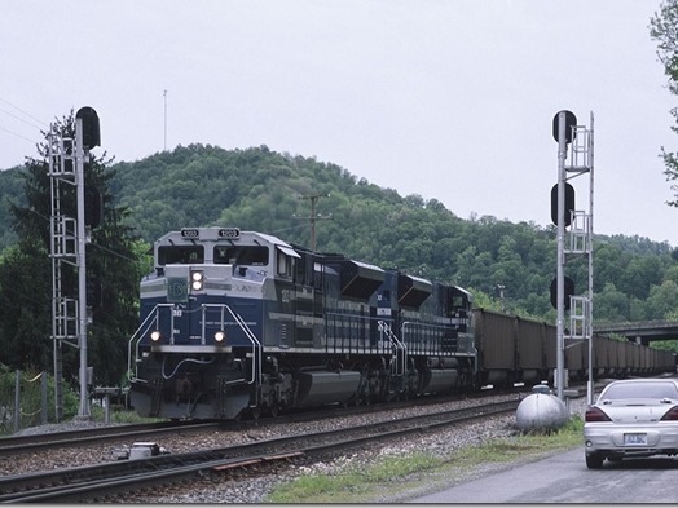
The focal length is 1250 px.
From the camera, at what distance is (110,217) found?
59.1 meters

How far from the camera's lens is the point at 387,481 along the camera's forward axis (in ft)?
56.3

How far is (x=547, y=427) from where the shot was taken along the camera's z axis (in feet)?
84.8

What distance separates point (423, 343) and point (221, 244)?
14777mm

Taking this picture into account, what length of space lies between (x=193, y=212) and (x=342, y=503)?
4184cm

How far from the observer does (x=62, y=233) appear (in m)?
32.6

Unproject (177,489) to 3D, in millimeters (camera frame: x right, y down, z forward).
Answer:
(-2087, 3052, 16221)

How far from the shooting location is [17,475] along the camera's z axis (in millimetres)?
16109

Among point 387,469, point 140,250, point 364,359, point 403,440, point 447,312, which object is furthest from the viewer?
point 140,250

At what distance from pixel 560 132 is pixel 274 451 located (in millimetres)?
11296

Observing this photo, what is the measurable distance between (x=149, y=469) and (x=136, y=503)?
10.2 ft

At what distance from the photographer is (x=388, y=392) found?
3926 centimetres

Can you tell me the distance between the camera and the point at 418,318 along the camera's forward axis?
4164 cm

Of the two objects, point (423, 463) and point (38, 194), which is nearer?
point (423, 463)

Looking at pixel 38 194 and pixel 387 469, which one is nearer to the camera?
pixel 387 469

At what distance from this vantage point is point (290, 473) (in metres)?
18.2

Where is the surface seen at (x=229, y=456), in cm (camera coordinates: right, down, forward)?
(-174, 324, 1993)

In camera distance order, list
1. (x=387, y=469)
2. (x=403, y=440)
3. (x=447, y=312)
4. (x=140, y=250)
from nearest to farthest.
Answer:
(x=387, y=469)
(x=403, y=440)
(x=447, y=312)
(x=140, y=250)

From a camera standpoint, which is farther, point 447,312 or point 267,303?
point 447,312

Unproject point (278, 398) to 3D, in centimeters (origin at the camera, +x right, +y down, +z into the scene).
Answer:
(-142, 341, 2940)

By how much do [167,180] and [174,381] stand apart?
111ft

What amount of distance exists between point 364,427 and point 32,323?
3440 centimetres

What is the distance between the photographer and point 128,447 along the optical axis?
20.3 metres
